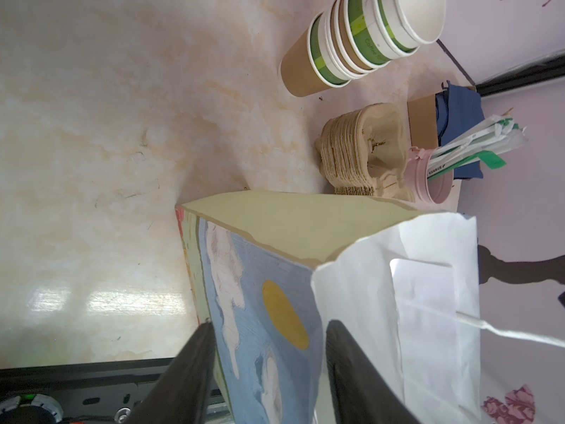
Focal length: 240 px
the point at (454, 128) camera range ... 55.7 centimeters
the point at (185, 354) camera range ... 7.4 centimeters
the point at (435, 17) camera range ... 23.5 centimeters
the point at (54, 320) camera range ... 24.1 centimeters
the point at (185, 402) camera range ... 6.5 centimeters
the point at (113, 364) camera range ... 27.1 centimeters
